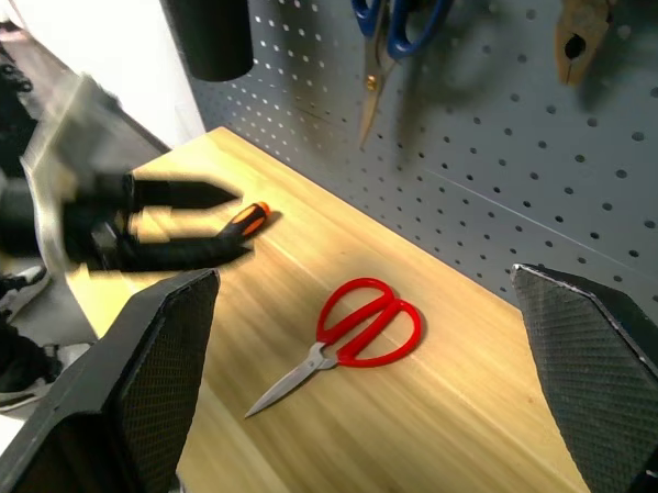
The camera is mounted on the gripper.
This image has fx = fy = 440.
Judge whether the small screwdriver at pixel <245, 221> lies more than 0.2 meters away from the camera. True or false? true
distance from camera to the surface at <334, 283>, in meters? 0.444 meters
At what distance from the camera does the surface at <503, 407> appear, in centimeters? 33.1 centimeters
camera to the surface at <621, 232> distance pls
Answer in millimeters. 286 millimeters
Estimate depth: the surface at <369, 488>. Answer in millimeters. 305 millimeters
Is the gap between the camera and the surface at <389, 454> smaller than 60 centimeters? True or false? true
